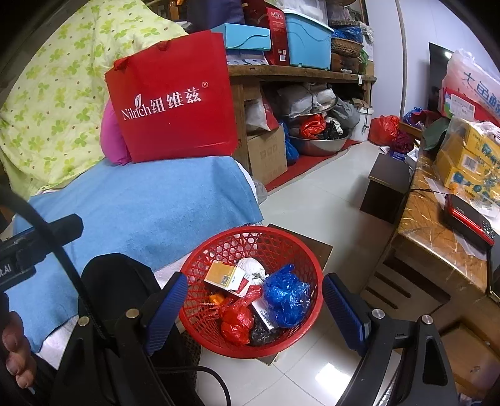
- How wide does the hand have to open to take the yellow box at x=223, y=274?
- 4.7 centimetres
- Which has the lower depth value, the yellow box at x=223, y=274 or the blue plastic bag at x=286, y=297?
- the blue plastic bag
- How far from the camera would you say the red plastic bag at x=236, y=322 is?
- 29.5 centimetres
